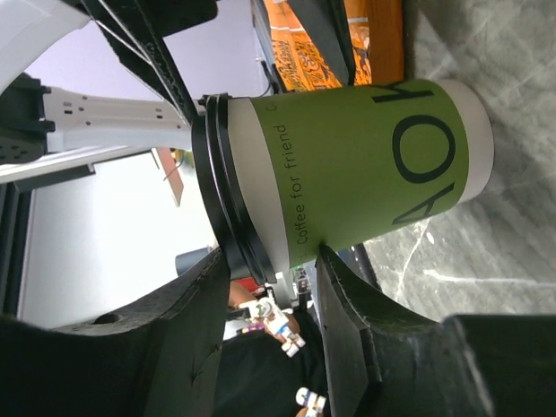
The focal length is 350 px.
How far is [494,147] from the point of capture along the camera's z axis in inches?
5.68

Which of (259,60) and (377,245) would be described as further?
(259,60)

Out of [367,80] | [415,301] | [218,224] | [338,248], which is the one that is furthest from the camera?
[415,301]

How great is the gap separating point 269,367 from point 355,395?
3.229 feet

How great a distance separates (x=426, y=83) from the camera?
0.500 feet

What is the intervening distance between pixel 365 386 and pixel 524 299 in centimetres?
12.9

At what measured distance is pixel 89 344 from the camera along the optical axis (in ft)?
0.150

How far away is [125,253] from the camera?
3.009m

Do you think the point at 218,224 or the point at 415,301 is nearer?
the point at 218,224

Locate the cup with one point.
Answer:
[354,163]

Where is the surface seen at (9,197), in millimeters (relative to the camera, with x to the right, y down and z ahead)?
(-2235, -90, 2972)

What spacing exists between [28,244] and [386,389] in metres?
3.626

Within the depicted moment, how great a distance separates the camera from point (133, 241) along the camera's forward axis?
9.999 feet

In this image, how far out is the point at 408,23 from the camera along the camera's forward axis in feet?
0.601

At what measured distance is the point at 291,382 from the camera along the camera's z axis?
3.141 ft

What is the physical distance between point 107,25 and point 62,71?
628mm

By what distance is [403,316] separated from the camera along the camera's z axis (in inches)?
2.87

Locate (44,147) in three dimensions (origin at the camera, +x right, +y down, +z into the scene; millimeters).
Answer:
(-270, -71, 411)
